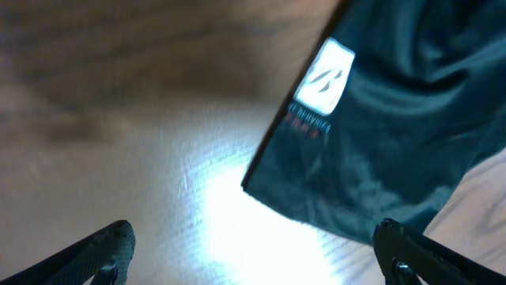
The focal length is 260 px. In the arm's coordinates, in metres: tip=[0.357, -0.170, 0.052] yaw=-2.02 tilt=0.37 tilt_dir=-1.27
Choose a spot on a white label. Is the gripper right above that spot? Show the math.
White label: pixel (319, 92)
Spot straight below the gripper: (225, 179)
Gap right in the picture ~ 0.057 m
Gap up in the picture ~ 0.051 m
Picture right, in the arm's axes = (cos(yaw), sin(yaw)) = (cos(-2.02), sin(-2.02)) = (-0.434, -0.901)
Picture up, in the arm's axes = (-sin(yaw), cos(yaw)) = (0.901, -0.434)
Move = gap right * picture right + gap up * picture up = 0.057 * (-0.434, -0.901) + 0.051 * (0.901, -0.434) = (0.021, -0.073) m
Target = tip + move = (0.357, -0.170) + (0.021, -0.073) = (0.378, -0.243) m
Distance to move = sqrt(0.021**2 + (-0.073)**2) = 0.076 m
Lined up (within 0.02 m)? 0.076 >= 0.02, so no
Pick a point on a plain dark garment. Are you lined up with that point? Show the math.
Plain dark garment: pixel (417, 119)
Spot straight below the gripper: (225, 179)
Gap right in the picture ~ 0.136 m
Gap up in the picture ~ 0.032 m
Picture right, in the arm's axes = (cos(yaw), sin(yaw)) = (cos(-2.02), sin(-2.02)) = (-0.434, -0.901)
Picture up, in the arm's axes = (-sin(yaw), cos(yaw)) = (0.901, -0.434)
Move = gap right * picture right + gap up * picture up = 0.136 * (-0.434, -0.901) + 0.032 * (0.901, -0.434) = (-0.030, -0.136) m
Target = tip + move = (0.357, -0.170) + (-0.030, -0.136) = (0.327, -0.306) m
Distance to move = sqrt((-0.030)**2 + (-0.136)**2) = 0.139 m
Lined up (within 0.02 m)? 0.139 >= 0.02, so no
